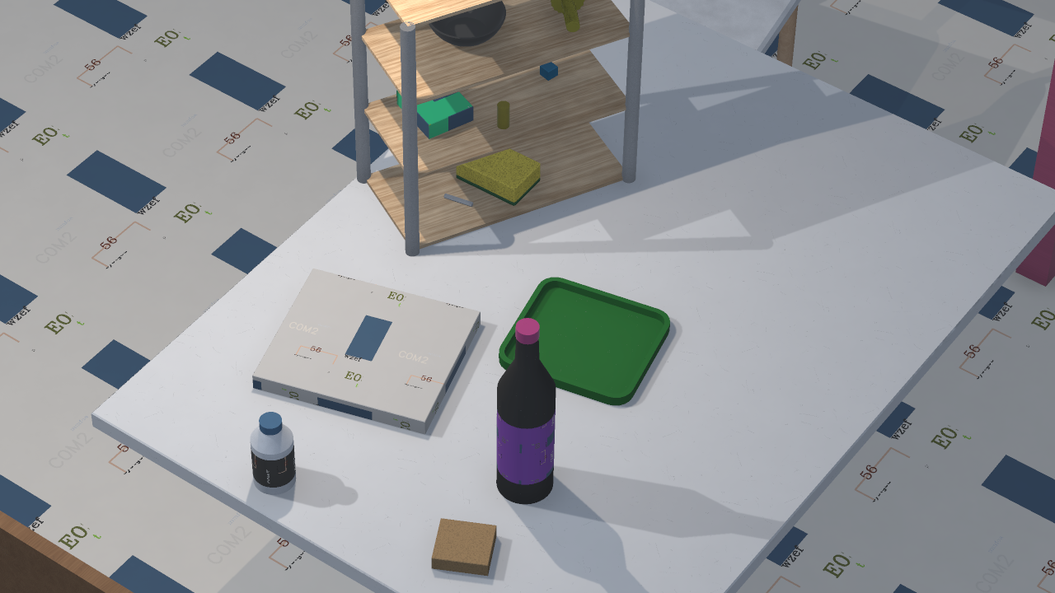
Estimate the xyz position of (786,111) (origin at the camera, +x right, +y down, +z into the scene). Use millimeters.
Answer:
(391, -279, 4491)

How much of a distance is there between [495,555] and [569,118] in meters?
0.710

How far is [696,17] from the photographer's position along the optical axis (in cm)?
501.5

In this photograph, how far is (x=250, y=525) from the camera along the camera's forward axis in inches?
189.91

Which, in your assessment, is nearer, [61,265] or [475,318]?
[475,318]

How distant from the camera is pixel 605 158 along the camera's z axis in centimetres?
440.4

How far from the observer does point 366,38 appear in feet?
13.659

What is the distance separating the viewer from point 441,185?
14.302 ft

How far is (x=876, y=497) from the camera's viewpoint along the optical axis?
4.882 metres

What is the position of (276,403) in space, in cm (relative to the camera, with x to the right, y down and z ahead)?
(-34.2, 14.6, 406.4)

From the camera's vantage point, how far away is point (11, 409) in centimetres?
499.4

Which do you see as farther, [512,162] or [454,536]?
[512,162]

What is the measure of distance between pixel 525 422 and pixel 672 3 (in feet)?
4.600

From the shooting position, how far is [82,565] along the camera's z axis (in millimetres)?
3583

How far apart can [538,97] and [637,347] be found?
411 mm

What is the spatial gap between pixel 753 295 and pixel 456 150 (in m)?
0.468

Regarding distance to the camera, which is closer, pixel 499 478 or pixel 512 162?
pixel 499 478

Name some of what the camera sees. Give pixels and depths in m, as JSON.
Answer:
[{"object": "box", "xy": [368, 351], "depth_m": 4.097}, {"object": "sponge", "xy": [502, 175], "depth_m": 4.325}]
